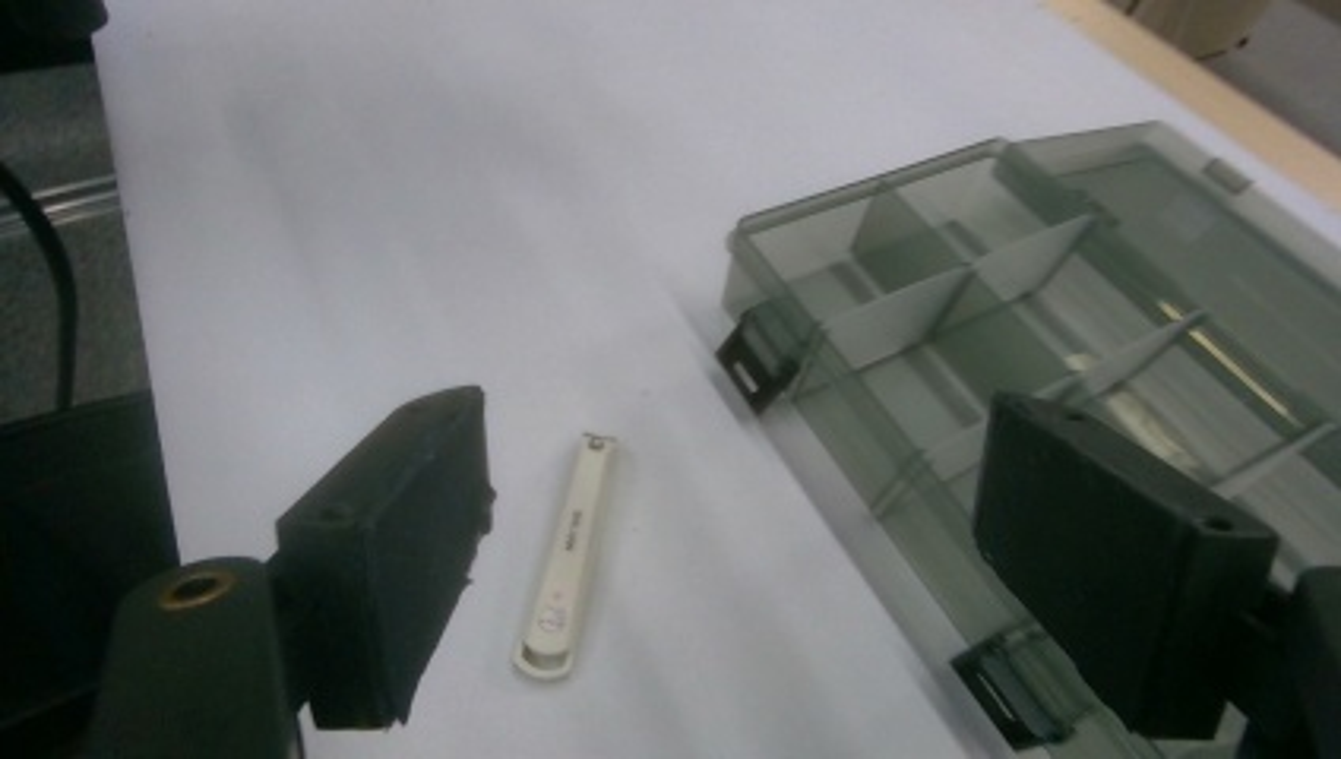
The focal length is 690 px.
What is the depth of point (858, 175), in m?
0.311
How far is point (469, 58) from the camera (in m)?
0.329
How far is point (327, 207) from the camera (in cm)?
26.7
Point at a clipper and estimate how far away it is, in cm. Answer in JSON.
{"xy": [567, 558], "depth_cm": 18.8}
